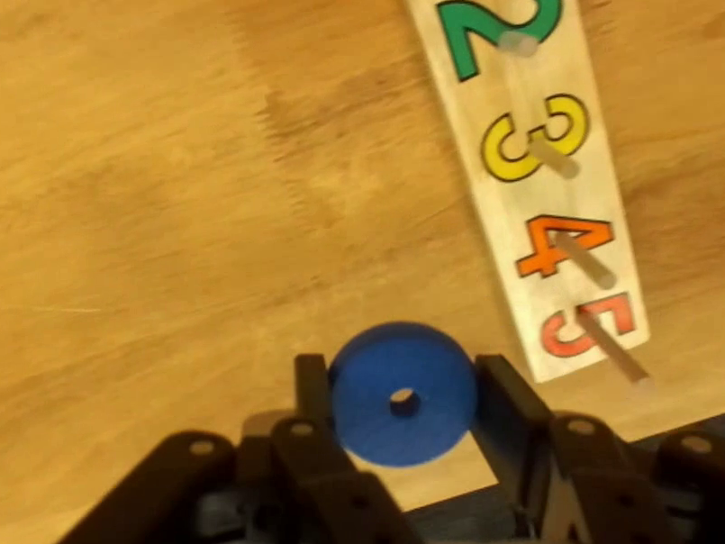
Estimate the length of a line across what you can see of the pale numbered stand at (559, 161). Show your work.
Physical size ≈ 5.4 cm
Endpoints: (470, 192), (609, 145)
Size in the image = √((609 - 470)² + (192 - 145)²) = 147 px
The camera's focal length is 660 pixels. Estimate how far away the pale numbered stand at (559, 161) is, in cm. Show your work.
Distance from the camera = focal length × physical size / size in the image = 660 × 5.4 / 147 = 24.2 cm
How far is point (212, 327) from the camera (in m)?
0.289
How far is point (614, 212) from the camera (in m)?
0.261
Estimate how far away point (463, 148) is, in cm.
24.9
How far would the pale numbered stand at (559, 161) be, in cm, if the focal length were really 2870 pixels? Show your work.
Distance from the camera = focal length × physical size / size in the image = 2870 × 5.4 / 147 = 105.4 cm
